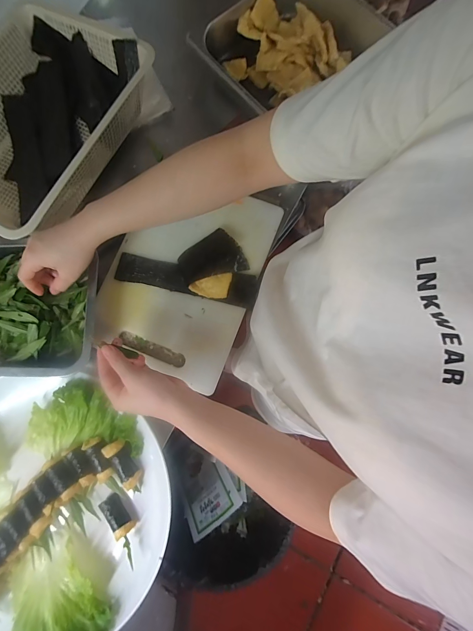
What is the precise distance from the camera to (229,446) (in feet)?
1.084

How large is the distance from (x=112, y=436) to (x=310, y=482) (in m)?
0.258

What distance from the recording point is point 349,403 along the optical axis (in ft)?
0.770

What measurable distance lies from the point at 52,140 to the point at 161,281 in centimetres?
29.7

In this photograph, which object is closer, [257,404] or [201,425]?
[201,425]

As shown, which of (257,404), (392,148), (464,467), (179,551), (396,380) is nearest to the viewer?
(464,467)

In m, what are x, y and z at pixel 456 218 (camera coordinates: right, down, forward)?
(0.116, -0.052, 0.186)

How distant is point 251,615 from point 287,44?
1.705 m

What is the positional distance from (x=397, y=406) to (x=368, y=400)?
0.018 metres

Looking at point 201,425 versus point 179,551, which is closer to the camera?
point 201,425

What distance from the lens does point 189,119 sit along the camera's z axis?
54.1cm

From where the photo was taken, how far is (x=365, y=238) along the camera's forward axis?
0.720 feet

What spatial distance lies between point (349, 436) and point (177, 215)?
27.8cm

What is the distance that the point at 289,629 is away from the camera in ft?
4.001

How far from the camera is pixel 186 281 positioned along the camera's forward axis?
0.452m

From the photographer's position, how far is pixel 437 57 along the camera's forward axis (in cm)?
18.9

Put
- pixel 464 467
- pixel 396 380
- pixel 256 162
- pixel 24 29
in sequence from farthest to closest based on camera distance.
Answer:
pixel 24 29 → pixel 256 162 → pixel 396 380 → pixel 464 467

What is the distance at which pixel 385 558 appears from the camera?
26.5 centimetres

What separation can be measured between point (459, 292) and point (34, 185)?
21.79 inches

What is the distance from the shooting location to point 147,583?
14.49 inches

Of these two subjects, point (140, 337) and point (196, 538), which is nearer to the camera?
point (140, 337)

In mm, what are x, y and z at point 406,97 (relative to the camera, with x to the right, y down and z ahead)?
(101, -135, 207)

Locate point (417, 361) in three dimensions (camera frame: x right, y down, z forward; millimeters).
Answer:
(110, 29, 212)
